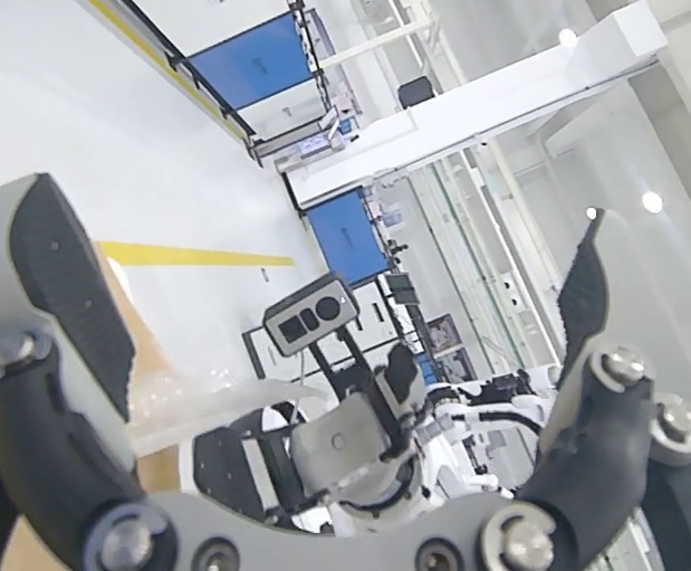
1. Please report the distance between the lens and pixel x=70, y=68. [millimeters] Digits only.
2168
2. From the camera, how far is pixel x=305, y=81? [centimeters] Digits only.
495.6
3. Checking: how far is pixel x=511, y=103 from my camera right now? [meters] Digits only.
6.494
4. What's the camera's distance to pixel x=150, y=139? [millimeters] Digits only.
2905
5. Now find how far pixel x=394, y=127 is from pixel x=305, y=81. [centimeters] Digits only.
207.0
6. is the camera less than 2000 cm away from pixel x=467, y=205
Yes.
